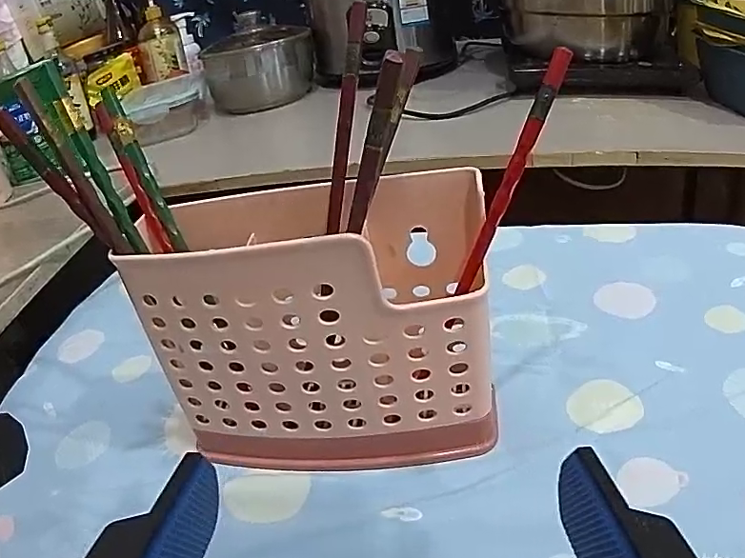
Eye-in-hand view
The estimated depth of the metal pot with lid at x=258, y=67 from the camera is 32.7 inches.
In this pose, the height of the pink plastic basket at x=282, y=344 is 5.6 inches.
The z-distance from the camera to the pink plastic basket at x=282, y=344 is 11.2 inches.
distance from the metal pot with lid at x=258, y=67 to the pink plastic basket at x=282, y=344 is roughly 27.0 inches
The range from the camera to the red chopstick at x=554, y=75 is 10.2 inches.
